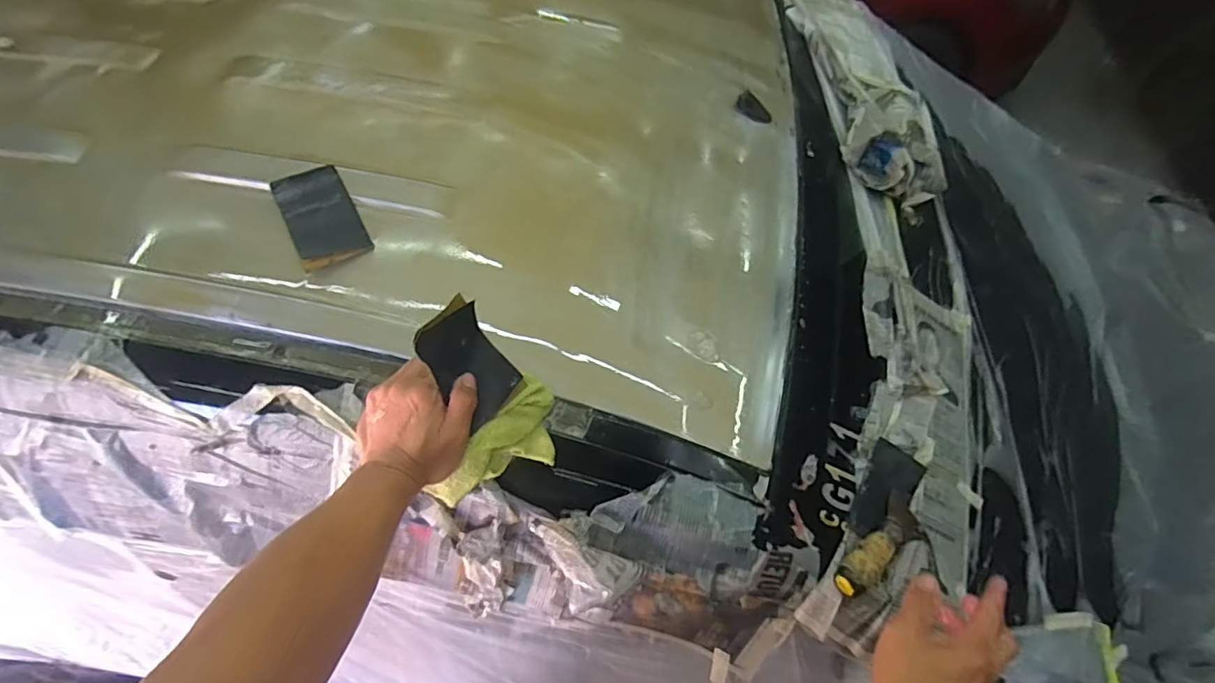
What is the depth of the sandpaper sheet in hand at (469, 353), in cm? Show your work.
Endpoints: (433, 318), (496, 415)
Actual span ~ 10.2 cm
Span in the image = sqrt((496 - 433)**2 + (415 - 318)**2) = 116 px
Focal length ~ 540 px
Depth = focal length * actual span / span in the image = 540 * 10.2 / 116 = 47.5 cm
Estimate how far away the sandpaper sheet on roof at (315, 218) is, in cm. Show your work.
Endpoints: (300, 172), (340, 263)
Actual span ~ 10.6 cm
Span in the image = sqrt((340 - 300)**2 + (263 - 172)**2) = 99 px
Depth = focal length * actual span / span in the image = 540 * 10.6 / 99 = 57.8 cm
